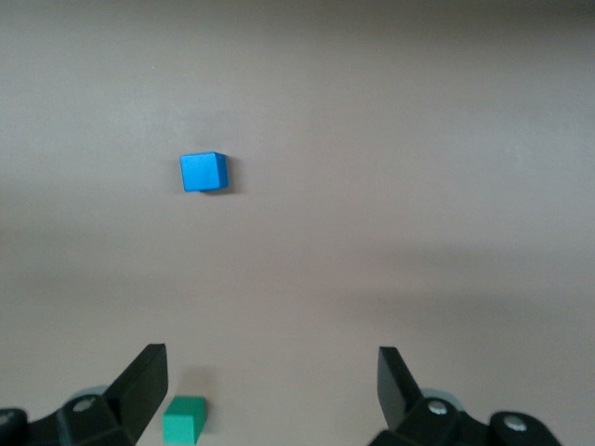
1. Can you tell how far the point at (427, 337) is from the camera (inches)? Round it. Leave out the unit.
22
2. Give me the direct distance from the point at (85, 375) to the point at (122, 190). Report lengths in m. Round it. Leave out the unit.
0.31
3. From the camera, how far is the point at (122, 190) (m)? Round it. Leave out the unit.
0.54
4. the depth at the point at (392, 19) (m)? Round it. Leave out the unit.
0.49
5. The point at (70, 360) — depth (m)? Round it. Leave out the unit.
0.58
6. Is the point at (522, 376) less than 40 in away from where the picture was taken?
yes
